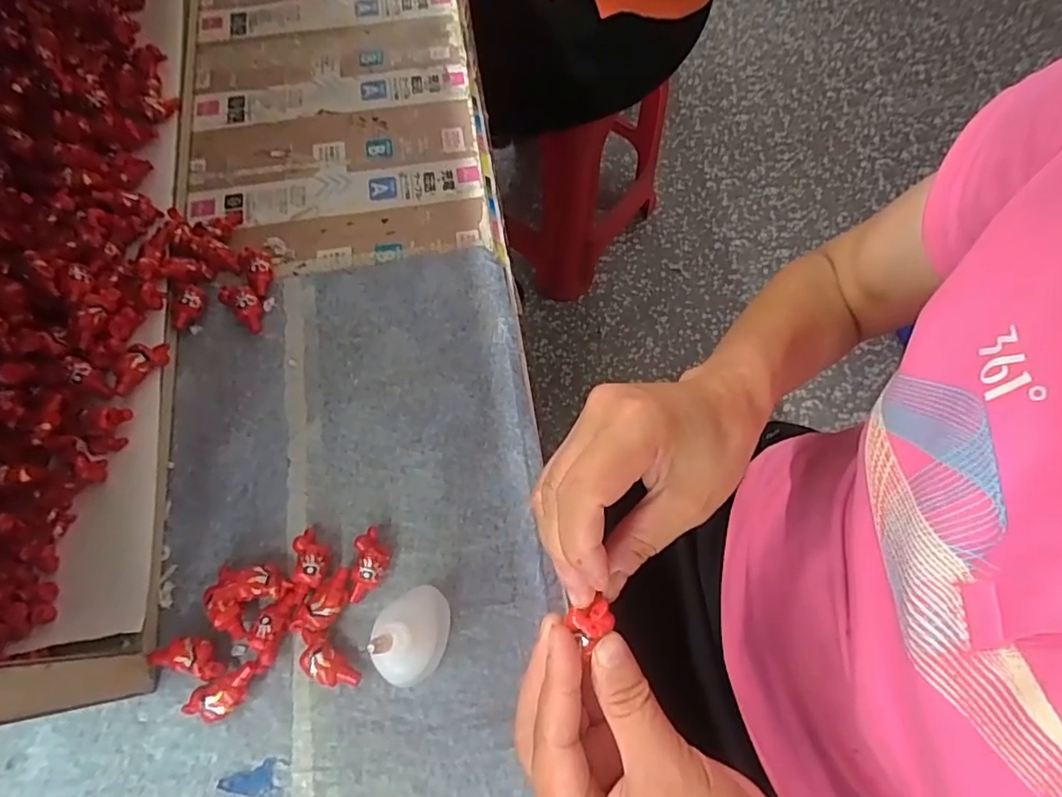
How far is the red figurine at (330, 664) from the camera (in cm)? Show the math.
Edge pixels: (312, 644), (354, 686)
Actual size ≈ 3.0 cm
Size in the image = √((354 - 312)² + (686 - 644)²) = 59 px
Focal length ≈ 570 px
Distance from the camera = focal length · actual size / size in the image = 570 · 3.0 / 59 = 29.0 cm
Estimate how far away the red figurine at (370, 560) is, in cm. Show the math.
Edge pixels: (370, 526), (361, 600)
Actual size ≈ 4.1 cm
Size in the image = √((370 - 361)² + (600 - 526)²) = 75 px
Distance from the camera = focal length · actual size / size in the image = 570 · 4.1 / 75 = 31.2 cm
